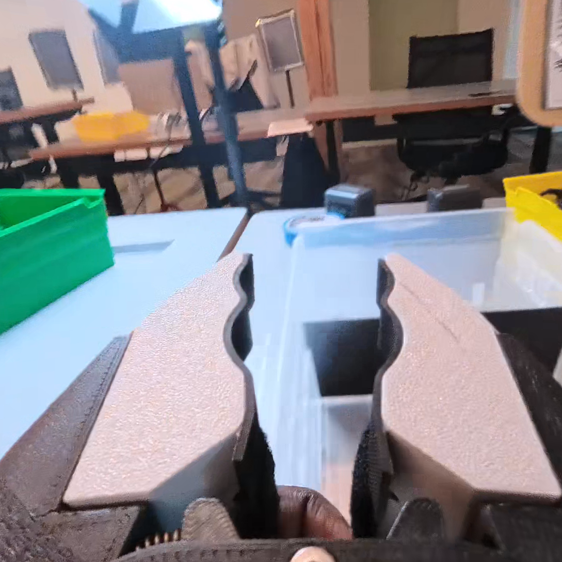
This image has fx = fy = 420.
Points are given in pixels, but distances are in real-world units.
- Distance, pixel <291, 170> to pixel <84, 534>? Tell me briefly.
- 225.7 cm or so.
- how about pixel <327, 481>, is it farther than 40 cm from the camera
(yes/no)
- no
- Tell me the distance from the viewpoint to pixel <291, 170>. Tell me briefly.
- Close to 222.6 cm.
- Is pixel <84, 534> farther from the camera than pixel <327, 331>, or is it the other way around? Answer in a sentence.
- That's pixel <327, 331>.
